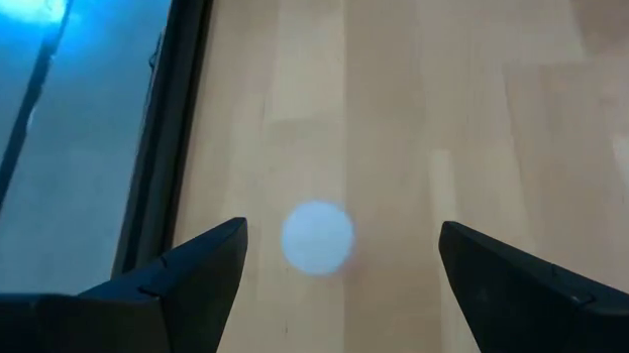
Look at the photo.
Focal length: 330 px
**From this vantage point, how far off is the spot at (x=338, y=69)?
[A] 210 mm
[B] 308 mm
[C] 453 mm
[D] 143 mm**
A

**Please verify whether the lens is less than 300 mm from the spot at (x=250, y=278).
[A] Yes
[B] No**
A

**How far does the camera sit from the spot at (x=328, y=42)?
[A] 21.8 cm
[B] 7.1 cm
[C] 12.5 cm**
A

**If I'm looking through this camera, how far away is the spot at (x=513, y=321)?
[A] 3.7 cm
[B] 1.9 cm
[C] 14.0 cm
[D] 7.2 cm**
D

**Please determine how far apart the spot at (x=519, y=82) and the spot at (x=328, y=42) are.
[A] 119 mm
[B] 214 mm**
A

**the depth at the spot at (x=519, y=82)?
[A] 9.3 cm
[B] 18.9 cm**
B

